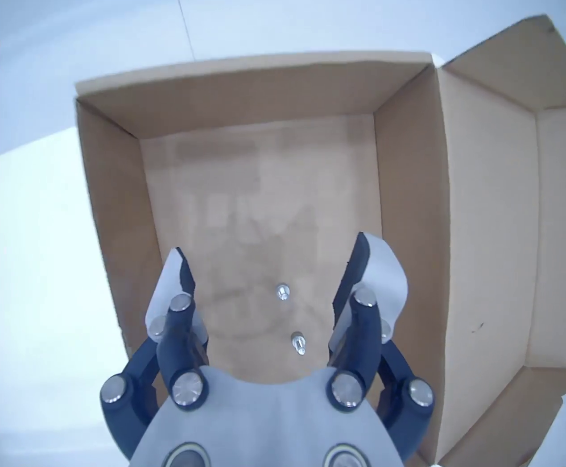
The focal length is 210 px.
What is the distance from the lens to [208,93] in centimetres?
12.7

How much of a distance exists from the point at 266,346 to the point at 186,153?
189 mm

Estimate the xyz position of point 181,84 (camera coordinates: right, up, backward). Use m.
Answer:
(-0.057, 0.082, -0.114)

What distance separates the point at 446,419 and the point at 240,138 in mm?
281

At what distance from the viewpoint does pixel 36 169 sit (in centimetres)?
17.3

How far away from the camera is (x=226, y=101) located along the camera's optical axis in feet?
0.453

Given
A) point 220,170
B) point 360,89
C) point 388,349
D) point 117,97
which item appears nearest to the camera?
point 388,349

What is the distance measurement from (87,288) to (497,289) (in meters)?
0.362

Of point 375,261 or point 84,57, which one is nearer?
point 375,261

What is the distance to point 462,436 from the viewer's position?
17.9cm

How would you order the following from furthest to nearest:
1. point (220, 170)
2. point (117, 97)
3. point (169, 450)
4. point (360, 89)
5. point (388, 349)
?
point (220, 170)
point (360, 89)
point (117, 97)
point (388, 349)
point (169, 450)

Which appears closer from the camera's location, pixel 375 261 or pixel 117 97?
pixel 375 261

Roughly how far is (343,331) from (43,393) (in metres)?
0.323

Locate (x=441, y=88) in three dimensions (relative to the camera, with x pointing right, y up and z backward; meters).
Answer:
(0.100, 0.091, -0.131)

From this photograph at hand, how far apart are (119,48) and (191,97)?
0.125 m

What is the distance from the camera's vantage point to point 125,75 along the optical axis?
0.337 feet

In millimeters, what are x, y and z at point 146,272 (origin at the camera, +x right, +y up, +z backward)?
(-102, -31, -155)

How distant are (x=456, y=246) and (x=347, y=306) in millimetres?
113

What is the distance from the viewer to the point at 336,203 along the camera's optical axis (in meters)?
0.197

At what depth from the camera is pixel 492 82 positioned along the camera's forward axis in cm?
14.4

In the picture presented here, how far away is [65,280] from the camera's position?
7.29 inches

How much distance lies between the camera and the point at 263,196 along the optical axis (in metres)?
0.188

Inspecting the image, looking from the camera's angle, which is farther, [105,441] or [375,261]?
[105,441]
